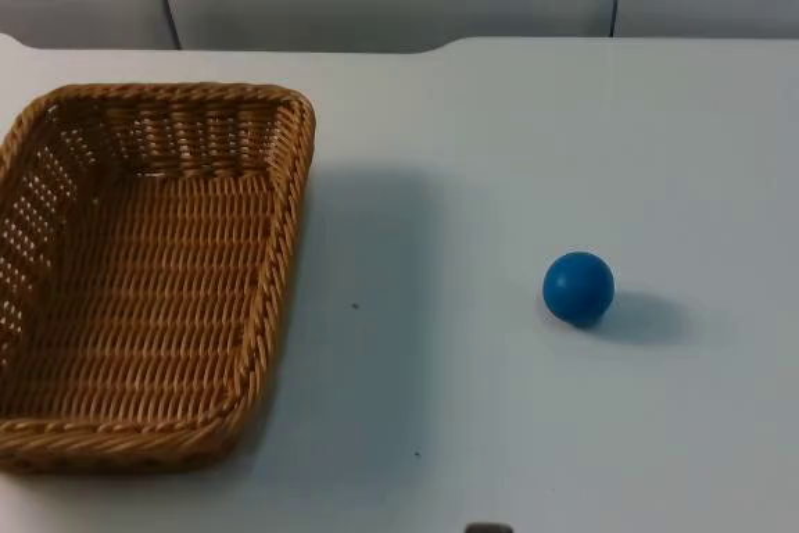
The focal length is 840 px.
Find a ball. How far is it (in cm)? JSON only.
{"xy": [579, 288], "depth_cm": 49.6}
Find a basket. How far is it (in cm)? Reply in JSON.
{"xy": [140, 279], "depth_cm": 54.4}
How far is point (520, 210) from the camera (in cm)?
59.7
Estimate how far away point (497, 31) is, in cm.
78.1
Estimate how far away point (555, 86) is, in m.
0.70
